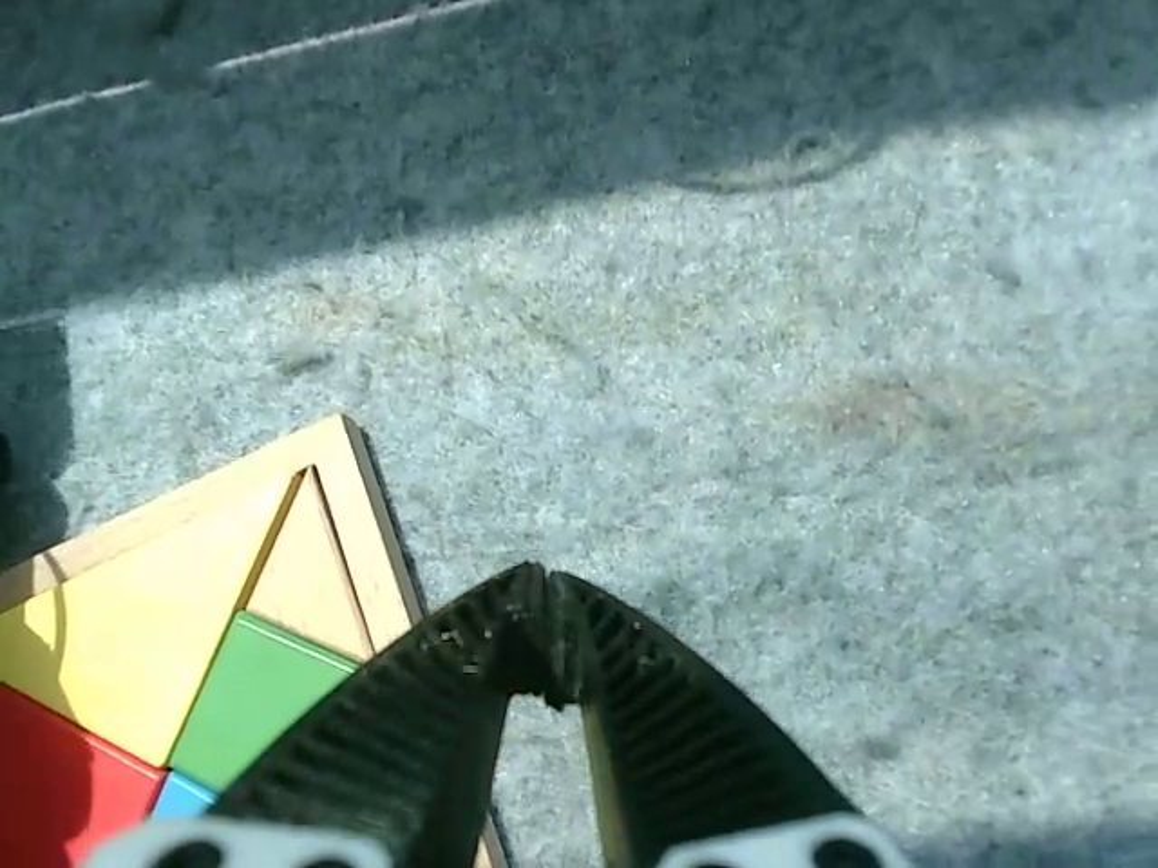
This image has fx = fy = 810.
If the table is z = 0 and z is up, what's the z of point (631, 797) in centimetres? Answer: 8.6 cm
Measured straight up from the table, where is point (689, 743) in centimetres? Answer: 7.9 cm
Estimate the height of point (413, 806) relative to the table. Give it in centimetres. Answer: 9.4 cm
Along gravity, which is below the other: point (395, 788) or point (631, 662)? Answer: point (631, 662)
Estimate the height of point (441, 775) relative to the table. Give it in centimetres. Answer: 9.1 cm
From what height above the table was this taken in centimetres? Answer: 17.6 cm
